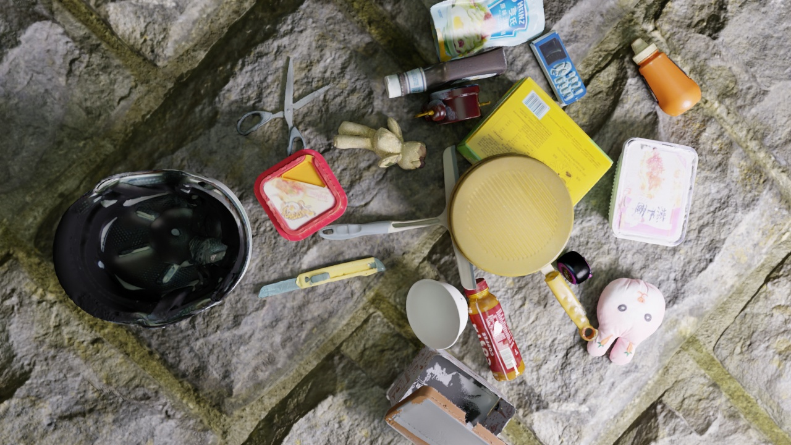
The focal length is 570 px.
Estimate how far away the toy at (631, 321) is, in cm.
100.0
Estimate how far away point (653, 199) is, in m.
0.956
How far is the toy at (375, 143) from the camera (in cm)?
93.5
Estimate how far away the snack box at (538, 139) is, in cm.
95.4
